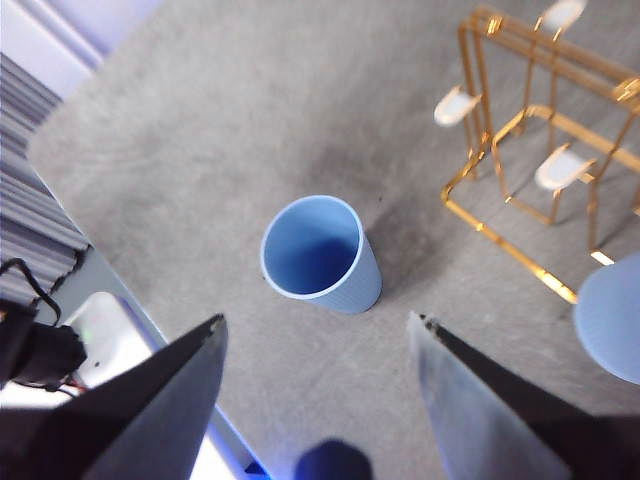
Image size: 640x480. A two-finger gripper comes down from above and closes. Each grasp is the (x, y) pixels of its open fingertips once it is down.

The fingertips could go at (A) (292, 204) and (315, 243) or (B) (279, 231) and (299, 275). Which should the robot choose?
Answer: A

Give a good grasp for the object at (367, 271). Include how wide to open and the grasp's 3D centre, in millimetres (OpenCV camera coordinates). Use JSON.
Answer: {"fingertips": [[275, 295], [383, 272]], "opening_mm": 90, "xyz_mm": [0, 36, 352]}

